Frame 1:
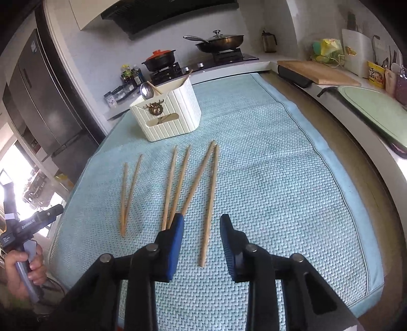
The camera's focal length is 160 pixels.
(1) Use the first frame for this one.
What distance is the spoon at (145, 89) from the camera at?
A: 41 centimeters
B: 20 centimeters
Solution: A
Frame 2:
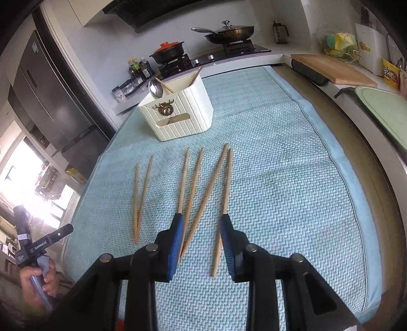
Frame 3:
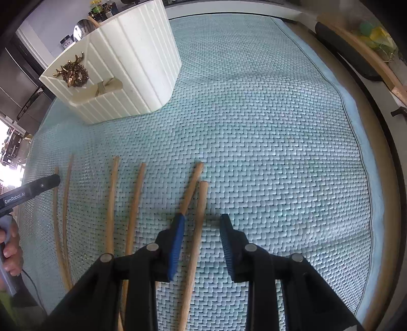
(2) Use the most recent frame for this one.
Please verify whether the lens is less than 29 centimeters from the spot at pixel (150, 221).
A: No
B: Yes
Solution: B
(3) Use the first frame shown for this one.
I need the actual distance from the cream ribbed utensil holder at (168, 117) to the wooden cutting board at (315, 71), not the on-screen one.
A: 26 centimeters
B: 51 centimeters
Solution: B
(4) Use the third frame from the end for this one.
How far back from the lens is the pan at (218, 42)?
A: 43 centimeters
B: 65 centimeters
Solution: B
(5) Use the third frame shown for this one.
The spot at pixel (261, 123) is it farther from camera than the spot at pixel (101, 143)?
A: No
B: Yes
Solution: A
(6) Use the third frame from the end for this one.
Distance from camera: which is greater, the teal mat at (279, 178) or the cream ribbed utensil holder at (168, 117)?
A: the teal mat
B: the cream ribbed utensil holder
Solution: B
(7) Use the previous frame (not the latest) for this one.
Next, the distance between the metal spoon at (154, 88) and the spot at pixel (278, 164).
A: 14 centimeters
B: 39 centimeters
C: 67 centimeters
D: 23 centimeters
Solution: B
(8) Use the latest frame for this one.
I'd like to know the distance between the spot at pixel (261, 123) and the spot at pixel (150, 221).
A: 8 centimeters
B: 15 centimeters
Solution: B
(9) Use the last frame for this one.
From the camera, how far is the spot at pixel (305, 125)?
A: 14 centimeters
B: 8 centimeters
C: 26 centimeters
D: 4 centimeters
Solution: A
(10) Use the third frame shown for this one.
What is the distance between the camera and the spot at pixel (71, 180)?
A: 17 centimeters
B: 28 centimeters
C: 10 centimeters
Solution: A
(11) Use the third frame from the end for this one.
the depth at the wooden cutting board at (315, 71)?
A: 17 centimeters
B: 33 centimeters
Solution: B
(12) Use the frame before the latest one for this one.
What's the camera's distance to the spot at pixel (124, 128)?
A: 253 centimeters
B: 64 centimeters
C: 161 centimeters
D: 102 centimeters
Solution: B
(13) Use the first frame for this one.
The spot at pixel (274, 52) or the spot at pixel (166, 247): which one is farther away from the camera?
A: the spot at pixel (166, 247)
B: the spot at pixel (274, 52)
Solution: B
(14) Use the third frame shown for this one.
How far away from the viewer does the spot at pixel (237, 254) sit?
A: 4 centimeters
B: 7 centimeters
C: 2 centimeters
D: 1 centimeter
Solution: B
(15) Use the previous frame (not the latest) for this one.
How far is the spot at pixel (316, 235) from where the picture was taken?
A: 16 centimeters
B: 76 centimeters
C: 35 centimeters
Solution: A
